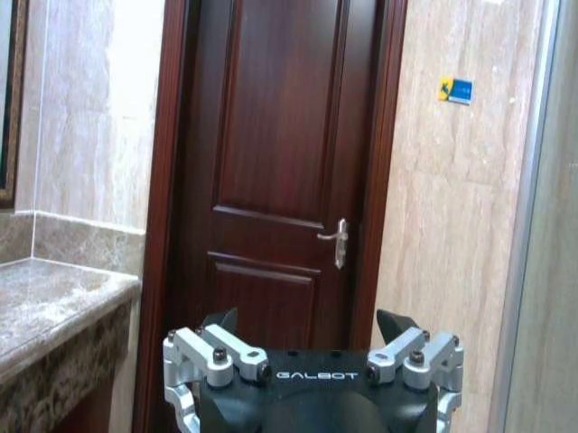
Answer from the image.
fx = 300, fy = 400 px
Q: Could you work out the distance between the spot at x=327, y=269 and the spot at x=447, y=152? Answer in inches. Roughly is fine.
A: 22 in
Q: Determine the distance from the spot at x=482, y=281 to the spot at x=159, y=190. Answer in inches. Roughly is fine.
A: 47 in
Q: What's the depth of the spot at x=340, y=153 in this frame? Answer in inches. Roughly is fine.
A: 45 in
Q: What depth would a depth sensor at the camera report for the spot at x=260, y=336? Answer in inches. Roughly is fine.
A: 44 in
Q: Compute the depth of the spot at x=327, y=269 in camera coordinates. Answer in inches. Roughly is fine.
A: 45 in
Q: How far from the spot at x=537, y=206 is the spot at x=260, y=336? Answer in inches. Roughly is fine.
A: 42 in
